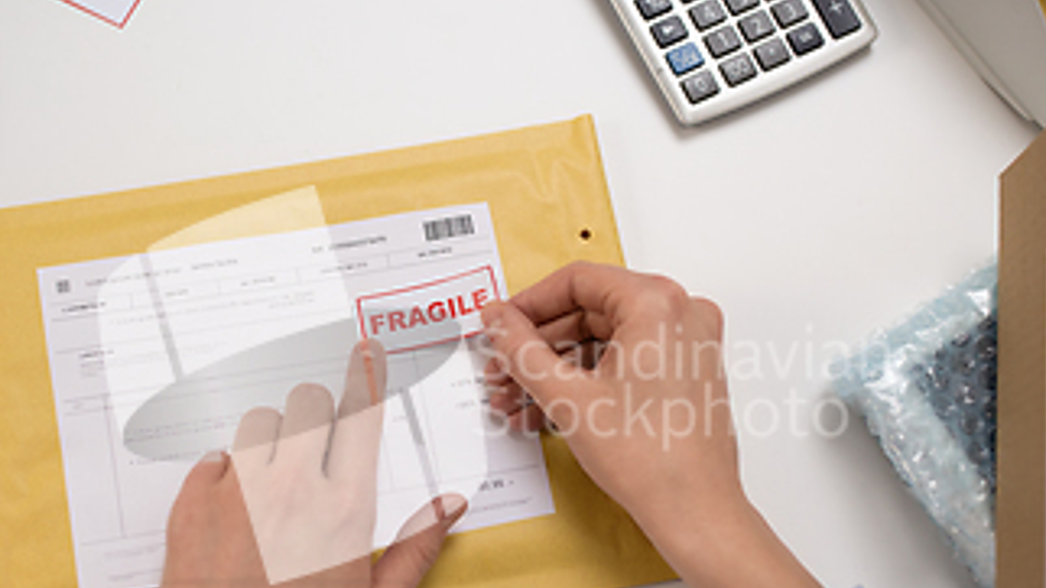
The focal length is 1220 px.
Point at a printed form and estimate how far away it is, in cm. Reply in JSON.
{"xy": [251, 352], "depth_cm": 46.7}
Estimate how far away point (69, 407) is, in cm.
45.8
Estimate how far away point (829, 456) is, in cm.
47.0
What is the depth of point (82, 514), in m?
0.449
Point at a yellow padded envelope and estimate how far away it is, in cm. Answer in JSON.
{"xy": [128, 222], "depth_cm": 47.9}
